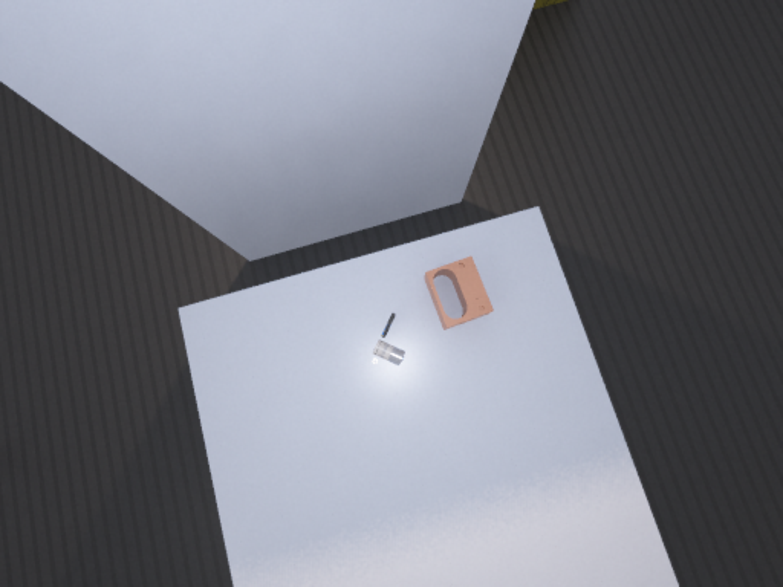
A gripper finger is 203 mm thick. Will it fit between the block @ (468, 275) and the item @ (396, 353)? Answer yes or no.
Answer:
No.
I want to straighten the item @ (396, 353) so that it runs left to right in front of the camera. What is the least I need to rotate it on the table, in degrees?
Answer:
About 25 degrees.
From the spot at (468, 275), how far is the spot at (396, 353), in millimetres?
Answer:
About 215 mm.
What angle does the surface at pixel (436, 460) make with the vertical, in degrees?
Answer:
About 90 degrees.
